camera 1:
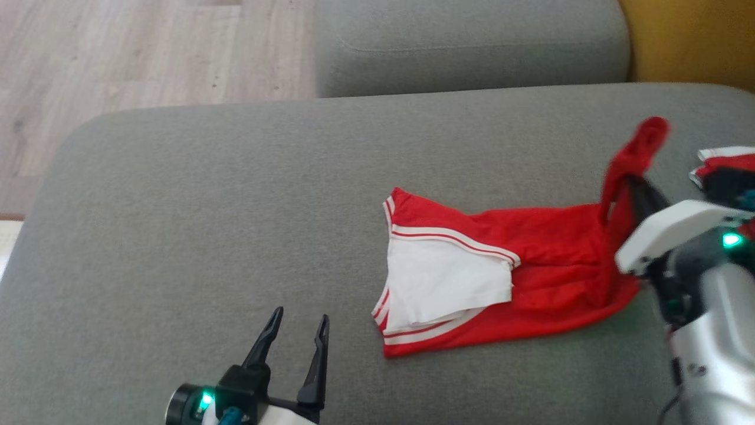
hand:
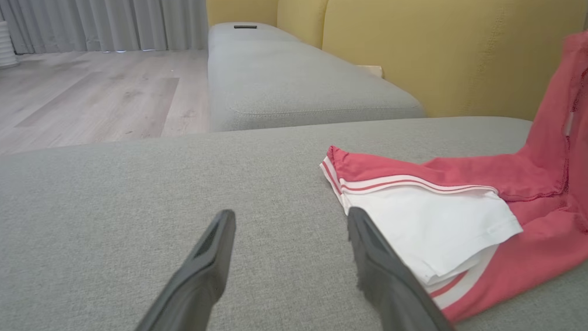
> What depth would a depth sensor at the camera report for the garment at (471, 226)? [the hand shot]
roughly 0.243 meters
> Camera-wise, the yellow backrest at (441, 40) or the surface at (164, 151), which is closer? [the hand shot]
the surface at (164, 151)
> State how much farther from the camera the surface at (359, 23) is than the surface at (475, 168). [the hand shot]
roughly 0.913 meters
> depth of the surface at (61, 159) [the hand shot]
roughly 0.365 meters
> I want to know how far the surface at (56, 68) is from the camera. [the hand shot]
roughly 2.458 meters
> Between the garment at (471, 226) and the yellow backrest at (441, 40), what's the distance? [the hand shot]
roughly 0.714 meters
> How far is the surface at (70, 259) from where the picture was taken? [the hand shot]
roughly 0.213 meters
